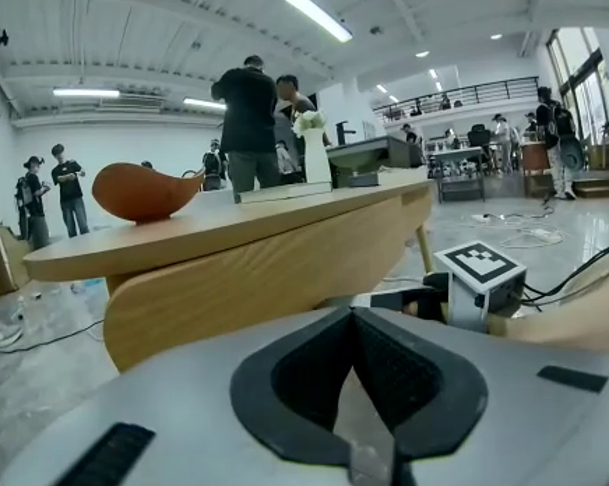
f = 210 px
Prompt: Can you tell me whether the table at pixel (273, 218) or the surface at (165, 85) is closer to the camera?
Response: Closer: the table at pixel (273, 218)

